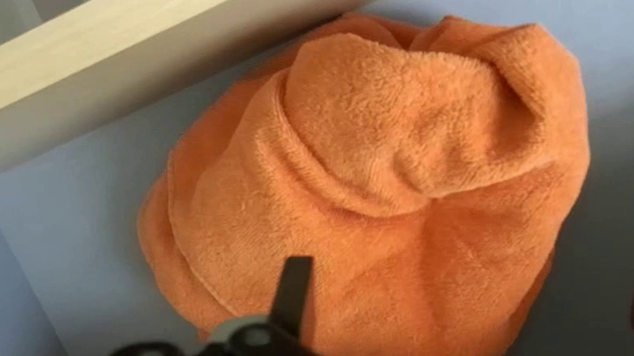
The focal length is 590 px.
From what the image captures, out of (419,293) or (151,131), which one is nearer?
(419,293)

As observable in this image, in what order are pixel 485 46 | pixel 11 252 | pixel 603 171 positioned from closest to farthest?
1. pixel 485 46
2. pixel 603 171
3. pixel 11 252

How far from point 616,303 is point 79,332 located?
1.451ft

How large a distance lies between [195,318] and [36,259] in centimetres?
18.6

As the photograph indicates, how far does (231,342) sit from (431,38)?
0.279 metres

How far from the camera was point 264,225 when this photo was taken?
0.321 metres

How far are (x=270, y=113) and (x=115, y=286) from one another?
266 millimetres

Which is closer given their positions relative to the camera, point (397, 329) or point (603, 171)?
point (397, 329)

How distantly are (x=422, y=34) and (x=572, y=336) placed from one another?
10.50 inches

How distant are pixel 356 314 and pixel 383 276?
2.7cm

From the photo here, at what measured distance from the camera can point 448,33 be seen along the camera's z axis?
343mm

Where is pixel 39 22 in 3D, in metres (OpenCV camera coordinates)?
(-0.211, -0.118, 0.478)

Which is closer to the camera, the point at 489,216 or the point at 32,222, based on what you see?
the point at 489,216

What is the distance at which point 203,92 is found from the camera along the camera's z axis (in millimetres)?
461

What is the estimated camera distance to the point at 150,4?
0.266 m

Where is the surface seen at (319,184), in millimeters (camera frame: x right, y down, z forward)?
(2, 3, 305)

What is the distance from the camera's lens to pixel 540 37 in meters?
0.283

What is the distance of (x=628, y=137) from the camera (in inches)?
16.36

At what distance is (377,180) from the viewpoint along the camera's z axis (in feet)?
0.964

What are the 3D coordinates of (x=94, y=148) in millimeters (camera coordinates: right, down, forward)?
(-174, -23, 483)

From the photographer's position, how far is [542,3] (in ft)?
1.342

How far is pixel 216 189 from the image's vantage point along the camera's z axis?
0.339 m

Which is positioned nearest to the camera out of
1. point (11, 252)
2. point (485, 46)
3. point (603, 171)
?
point (485, 46)
